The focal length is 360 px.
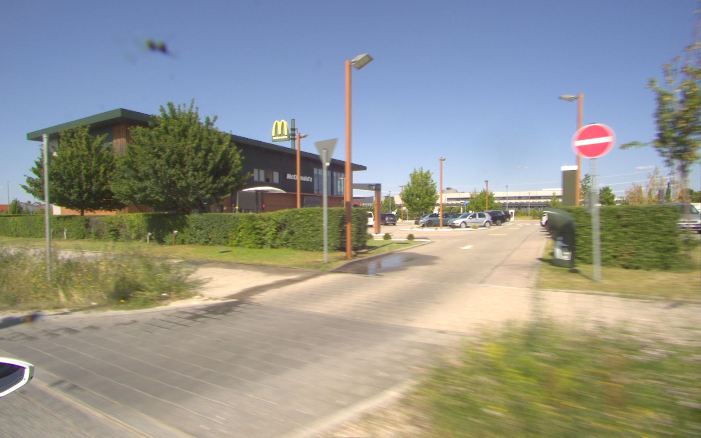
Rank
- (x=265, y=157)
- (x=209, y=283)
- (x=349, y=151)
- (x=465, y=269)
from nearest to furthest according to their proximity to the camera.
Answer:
(x=209, y=283), (x=465, y=269), (x=349, y=151), (x=265, y=157)

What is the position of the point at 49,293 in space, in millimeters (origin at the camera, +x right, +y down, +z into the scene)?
(-5650, 1223, 6715)

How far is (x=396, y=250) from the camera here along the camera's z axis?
13600 mm

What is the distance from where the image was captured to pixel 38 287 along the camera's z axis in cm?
676

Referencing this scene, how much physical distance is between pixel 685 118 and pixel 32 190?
2944 cm

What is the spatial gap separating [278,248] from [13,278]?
27.1ft

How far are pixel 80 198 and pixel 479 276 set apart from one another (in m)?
23.2

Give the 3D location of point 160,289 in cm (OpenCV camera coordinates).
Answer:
(-371, 121, 698)

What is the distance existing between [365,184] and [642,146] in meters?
14.9

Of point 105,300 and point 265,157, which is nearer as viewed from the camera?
point 105,300

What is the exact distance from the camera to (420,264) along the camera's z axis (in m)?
9.90

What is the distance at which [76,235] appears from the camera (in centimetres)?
2168

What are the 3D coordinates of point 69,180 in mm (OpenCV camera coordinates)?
(-16388, -2544, 20897)

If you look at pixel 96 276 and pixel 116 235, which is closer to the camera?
pixel 96 276

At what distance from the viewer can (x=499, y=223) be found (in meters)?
38.5

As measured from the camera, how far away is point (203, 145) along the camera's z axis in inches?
639

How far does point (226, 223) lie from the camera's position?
51.2 feet

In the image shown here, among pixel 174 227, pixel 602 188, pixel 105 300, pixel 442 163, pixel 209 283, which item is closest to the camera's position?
pixel 105 300

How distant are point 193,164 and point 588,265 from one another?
1475 cm

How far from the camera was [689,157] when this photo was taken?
790 centimetres

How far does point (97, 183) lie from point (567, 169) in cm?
2452

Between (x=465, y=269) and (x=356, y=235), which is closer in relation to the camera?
(x=465, y=269)

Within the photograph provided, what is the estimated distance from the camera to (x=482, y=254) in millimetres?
11995
